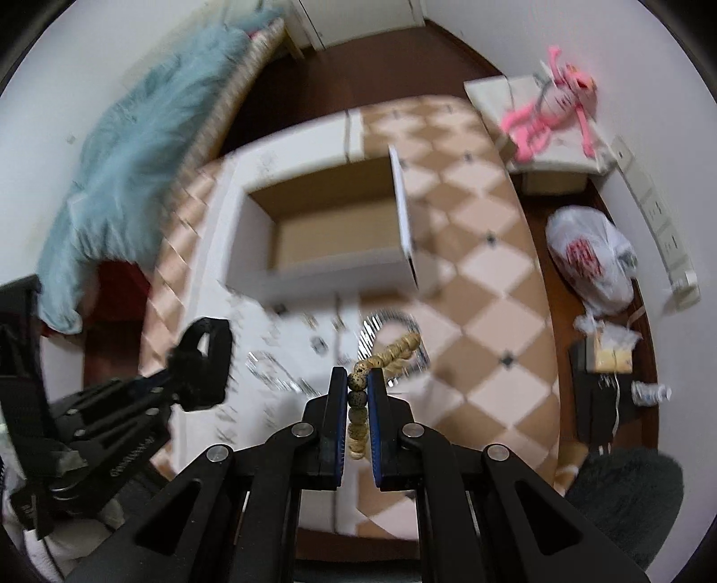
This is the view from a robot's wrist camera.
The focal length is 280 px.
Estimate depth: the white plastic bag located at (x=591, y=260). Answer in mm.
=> About 429 mm
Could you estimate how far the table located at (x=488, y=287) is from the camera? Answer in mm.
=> About 239 mm
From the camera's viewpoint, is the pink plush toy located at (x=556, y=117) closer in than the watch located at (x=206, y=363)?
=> No
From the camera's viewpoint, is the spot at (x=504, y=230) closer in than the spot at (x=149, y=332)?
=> Yes
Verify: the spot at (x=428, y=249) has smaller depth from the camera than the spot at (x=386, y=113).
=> Yes
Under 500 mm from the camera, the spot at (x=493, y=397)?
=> Yes
